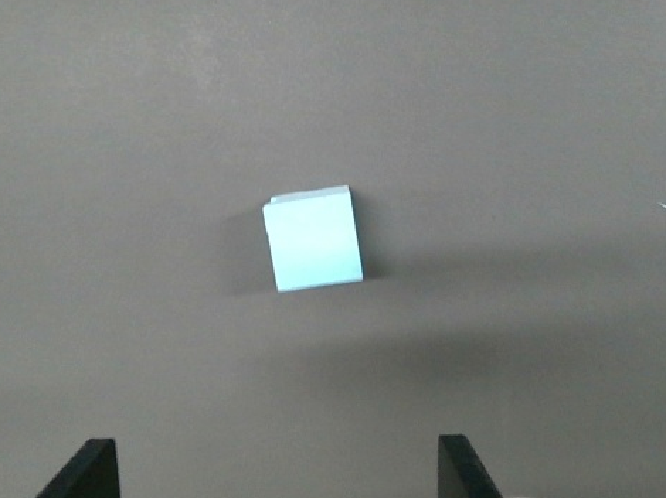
### How far ahead, along the approach direction, is the light blue block from the gripper fingers?
205 millimetres

### to point at the light blue block how must the gripper move in left right and up down
right by 9 millimetres and up by 61 millimetres

